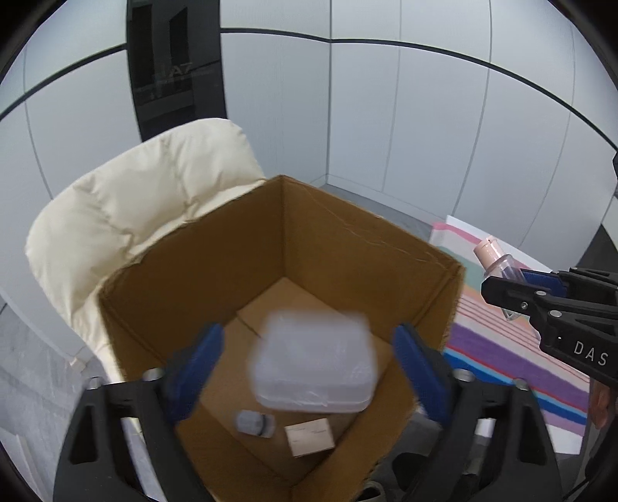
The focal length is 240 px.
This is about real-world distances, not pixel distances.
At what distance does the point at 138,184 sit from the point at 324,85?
128.3 centimetres

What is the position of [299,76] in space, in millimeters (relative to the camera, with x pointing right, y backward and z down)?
(-43, -962, -960)

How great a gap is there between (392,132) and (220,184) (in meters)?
1.112

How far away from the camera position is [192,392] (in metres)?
0.075

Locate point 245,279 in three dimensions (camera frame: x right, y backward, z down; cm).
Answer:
(-10.1, -37.7, 3.1)

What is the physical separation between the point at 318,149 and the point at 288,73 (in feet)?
1.857

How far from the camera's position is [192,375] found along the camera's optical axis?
0.077 m

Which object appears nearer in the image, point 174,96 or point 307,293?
point 307,293

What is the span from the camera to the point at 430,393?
66 millimetres

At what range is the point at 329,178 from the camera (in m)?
1.631

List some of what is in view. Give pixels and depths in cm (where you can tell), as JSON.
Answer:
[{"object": "open cardboard box", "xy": [348, 232], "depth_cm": 31.1}, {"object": "translucent white plastic container", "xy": [313, 363]}, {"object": "pink cap", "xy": [489, 251], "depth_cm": 13.1}, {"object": "small beige carton", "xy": [310, 436], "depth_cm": 22.7}, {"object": "small white jar", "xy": [253, 422], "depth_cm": 26.2}, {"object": "cream chair", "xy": [135, 209], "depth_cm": 33.3}]

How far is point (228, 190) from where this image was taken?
461mm

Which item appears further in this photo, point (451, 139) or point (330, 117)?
point (330, 117)

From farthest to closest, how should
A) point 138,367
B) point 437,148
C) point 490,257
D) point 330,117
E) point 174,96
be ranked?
1. point 330,117
2. point 437,148
3. point 174,96
4. point 138,367
5. point 490,257

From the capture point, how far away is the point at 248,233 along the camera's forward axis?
332 millimetres

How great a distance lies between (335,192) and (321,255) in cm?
129.1

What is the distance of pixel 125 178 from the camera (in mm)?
310

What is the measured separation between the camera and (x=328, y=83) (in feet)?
3.766
